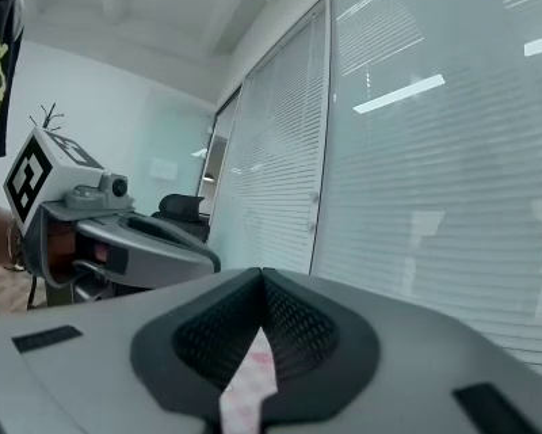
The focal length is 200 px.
Seen from the camera, of the surface at [171, 53] and the surface at [396, 178] the further one is the surface at [171, 53].
The distance between the lens and the surface at [235, 185] is 1.31 meters.
The distance between the lens and the surface at [397, 290] is 0.44 meters.
From the viewpoint of this photo, the surface at [198, 117] is 2.30 meters away.
